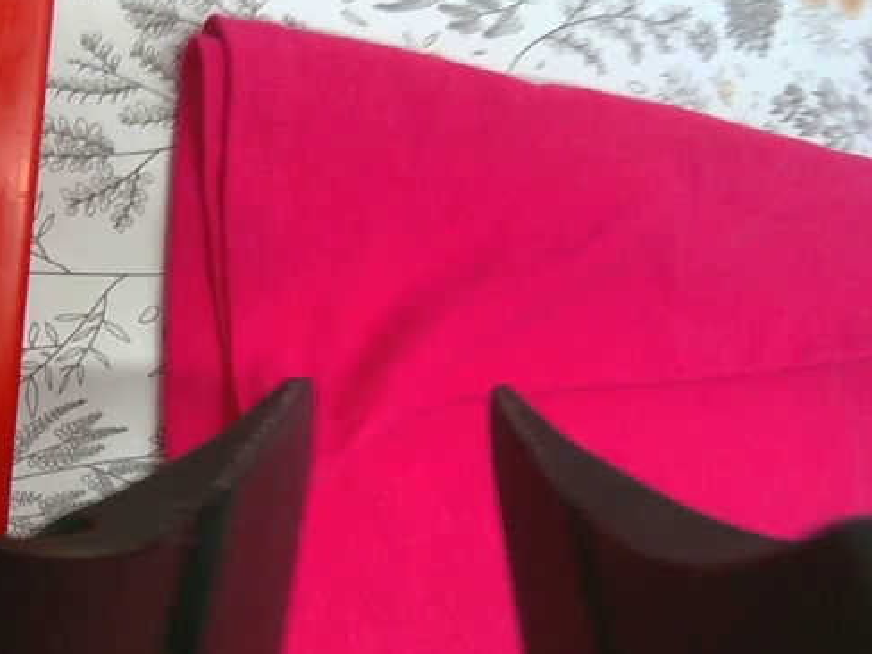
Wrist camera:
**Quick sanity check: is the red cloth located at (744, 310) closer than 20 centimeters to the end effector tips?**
No

